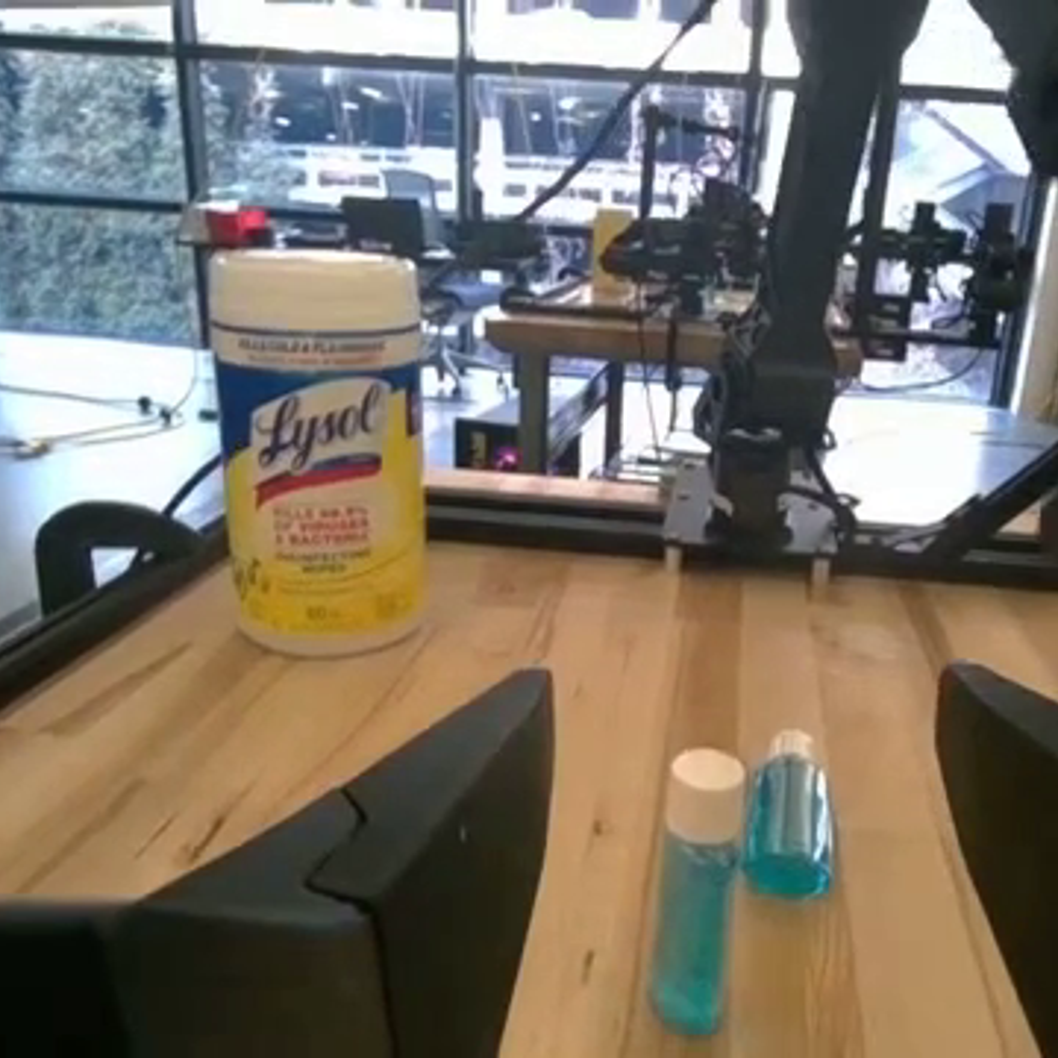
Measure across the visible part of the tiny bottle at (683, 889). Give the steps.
Actual size ~ 2.2 cm
Edges: (659, 887), (729, 895)
Size in the image = sqrt((729 - 659)**2 + (895 - 887)**2) = 70 px
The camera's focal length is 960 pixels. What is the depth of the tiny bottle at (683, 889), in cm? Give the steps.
Depth = focal length * actual size / size in the image = 960 * 2.2 / 70 = 30.2 cm
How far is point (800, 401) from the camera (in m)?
0.654
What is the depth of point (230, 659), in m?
0.520
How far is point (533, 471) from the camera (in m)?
2.115
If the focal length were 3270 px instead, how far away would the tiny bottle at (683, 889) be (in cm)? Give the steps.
Depth = focal length * actual size / size in the image = 3270 * 2.2 / 70 = 102.8 cm
